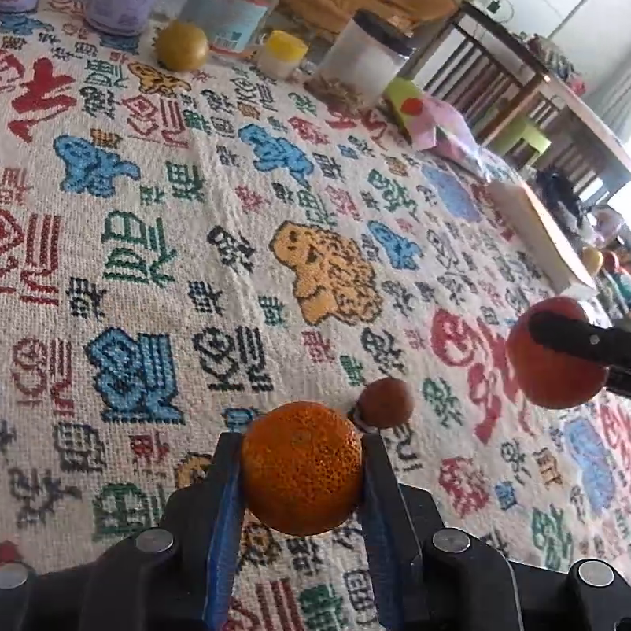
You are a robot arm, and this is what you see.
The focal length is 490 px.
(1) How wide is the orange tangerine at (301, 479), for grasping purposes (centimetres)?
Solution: Close to 2.9 centimetres.
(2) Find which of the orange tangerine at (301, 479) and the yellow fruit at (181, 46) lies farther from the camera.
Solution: The yellow fruit, I'd say.
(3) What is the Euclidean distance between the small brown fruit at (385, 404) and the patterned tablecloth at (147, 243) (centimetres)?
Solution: Roughly 16.8 centimetres in a straight line.
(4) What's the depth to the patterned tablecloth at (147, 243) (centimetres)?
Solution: Approximately 27.7 centimetres.
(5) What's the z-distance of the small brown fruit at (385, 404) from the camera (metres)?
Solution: 0.272 metres, roughly.
